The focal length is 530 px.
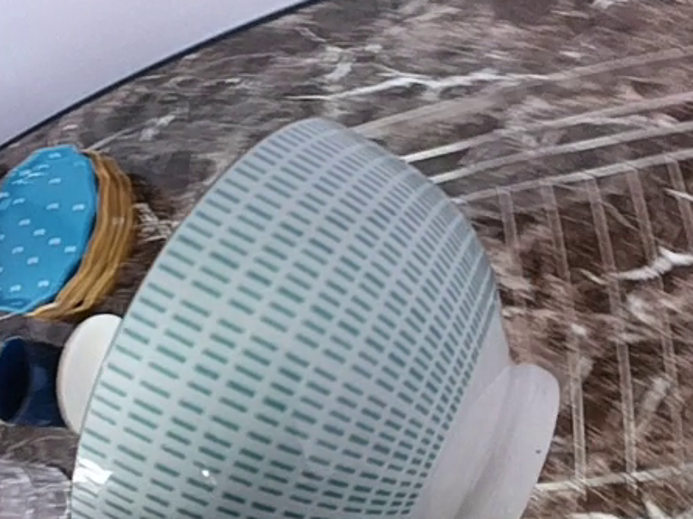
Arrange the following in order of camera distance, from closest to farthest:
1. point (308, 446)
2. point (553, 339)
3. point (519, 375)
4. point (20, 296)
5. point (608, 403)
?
1. point (308, 446)
2. point (519, 375)
3. point (608, 403)
4. point (553, 339)
5. point (20, 296)

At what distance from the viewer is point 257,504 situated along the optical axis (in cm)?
6.1

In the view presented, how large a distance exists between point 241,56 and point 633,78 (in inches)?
15.31

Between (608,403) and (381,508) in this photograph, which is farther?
(608,403)

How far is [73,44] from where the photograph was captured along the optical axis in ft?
1.91

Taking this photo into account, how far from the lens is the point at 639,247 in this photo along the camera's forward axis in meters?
0.32

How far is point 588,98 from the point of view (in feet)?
1.20

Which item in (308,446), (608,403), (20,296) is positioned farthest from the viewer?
(20,296)

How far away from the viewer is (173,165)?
1.756 feet

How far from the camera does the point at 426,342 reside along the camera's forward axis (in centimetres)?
7.3

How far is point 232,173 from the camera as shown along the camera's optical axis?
73 millimetres

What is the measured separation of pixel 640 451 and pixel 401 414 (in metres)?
0.30

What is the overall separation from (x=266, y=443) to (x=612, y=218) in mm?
339

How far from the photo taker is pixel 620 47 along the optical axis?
0.36 metres

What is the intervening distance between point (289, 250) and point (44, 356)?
18.59 inches

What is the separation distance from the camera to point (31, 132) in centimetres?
73.6

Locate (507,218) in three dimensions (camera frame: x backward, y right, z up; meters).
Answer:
(-0.369, 0.115, 0.029)

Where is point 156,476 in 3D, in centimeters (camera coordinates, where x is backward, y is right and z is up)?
(-5.9, -2.3, -2.7)

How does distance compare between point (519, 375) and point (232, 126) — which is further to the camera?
point (232, 126)

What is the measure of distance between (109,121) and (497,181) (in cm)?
49.0

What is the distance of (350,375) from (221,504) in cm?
2.3

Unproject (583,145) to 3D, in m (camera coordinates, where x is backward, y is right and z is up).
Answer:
(-0.359, 0.174, 0.083)

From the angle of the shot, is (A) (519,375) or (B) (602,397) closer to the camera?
(A) (519,375)
